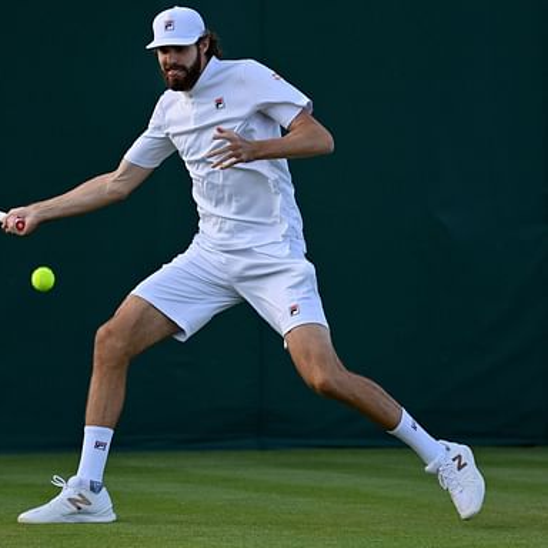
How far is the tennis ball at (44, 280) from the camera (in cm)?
1346.9
